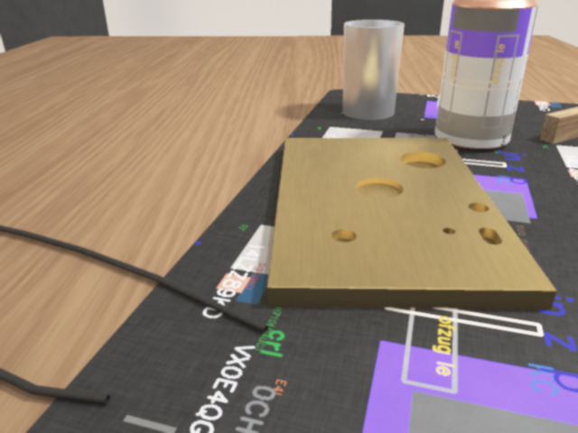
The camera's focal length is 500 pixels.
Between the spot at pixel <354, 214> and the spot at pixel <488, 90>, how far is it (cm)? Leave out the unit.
18.5
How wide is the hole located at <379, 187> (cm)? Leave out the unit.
3.3
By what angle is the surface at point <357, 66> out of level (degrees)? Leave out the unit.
89
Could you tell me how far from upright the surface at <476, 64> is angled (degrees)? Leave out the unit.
0
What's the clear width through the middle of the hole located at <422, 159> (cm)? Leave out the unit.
3.5
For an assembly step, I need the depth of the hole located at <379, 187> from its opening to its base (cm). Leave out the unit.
0.4
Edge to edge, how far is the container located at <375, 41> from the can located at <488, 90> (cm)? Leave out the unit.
6.2
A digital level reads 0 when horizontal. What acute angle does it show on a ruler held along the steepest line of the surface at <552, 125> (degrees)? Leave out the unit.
89
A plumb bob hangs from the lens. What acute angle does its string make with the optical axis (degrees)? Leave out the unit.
62
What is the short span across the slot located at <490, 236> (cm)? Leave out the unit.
1.0
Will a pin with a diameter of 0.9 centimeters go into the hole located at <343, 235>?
Yes
